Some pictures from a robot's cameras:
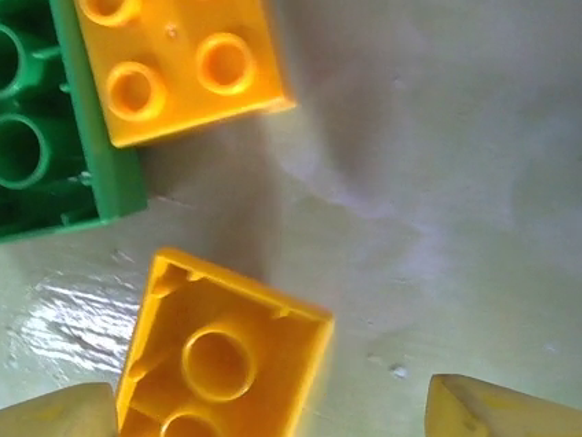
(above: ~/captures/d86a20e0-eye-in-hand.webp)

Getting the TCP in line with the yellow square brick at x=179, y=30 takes two centimetres to the left and six centimetres up.
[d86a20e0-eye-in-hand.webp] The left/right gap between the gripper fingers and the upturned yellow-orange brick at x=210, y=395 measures one centimetre to the left.
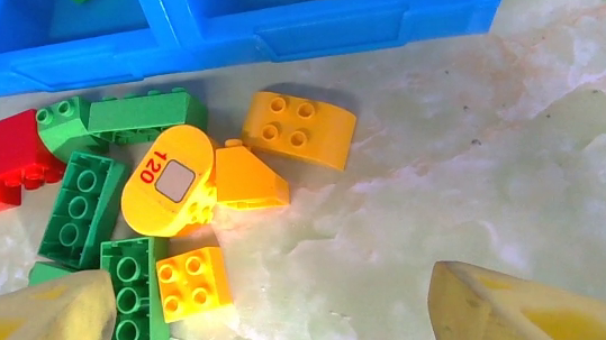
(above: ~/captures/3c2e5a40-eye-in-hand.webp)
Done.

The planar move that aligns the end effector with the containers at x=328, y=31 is three centimetres to the right and two centimetres up.
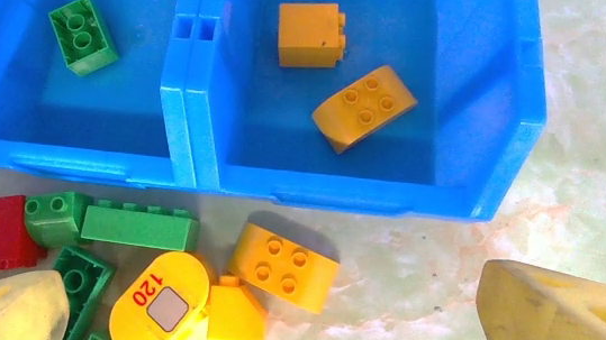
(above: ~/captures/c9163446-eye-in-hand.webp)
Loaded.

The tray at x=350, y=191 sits twenty-three centimetres from the camera.
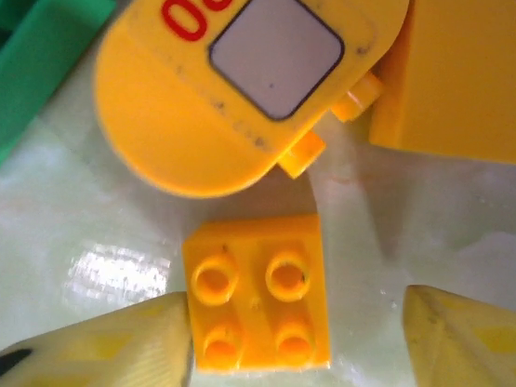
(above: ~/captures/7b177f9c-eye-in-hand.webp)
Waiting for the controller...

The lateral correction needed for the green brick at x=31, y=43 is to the left.
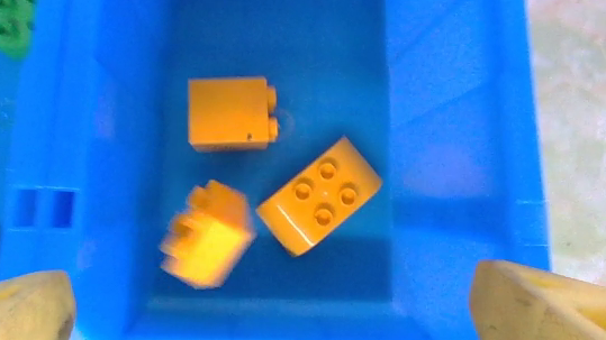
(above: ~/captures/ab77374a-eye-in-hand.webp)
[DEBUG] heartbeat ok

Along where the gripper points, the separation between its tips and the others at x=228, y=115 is thirteen centimetres.
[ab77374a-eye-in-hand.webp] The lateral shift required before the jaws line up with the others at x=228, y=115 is two centimetres to the left.
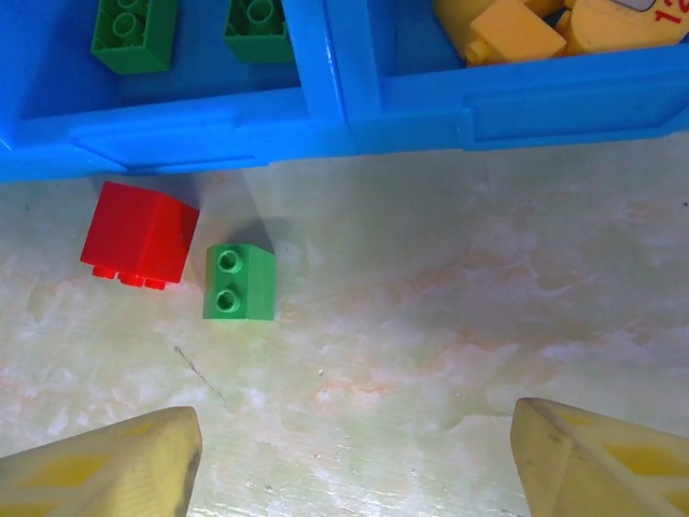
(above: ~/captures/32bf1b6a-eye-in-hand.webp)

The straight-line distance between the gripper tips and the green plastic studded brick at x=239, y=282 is nine centimetres.
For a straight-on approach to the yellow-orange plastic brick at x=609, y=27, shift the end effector nine centimetres to the right and nine centimetres up.
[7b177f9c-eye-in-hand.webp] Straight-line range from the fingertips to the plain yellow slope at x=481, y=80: seven centimetres.
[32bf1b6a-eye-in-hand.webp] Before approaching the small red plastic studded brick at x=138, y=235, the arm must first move nine centimetres to the left and one centimetre up.
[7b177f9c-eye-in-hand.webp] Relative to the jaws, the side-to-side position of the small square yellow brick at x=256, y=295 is one centimetre to the left.
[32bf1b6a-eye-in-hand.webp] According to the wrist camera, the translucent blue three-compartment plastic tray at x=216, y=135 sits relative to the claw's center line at five centimetres up.
